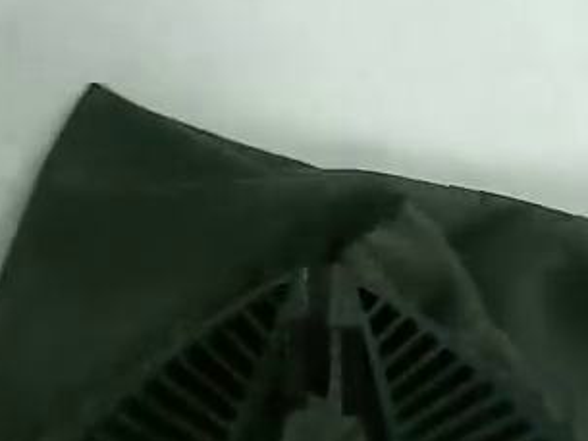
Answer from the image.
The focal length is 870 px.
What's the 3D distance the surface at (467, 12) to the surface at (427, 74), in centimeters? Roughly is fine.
2cm

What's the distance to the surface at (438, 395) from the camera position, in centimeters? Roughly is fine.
10cm

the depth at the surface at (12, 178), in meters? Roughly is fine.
0.22m

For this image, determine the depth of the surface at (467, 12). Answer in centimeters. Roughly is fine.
21cm

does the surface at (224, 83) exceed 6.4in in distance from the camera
yes

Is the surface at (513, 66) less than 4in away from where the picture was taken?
no

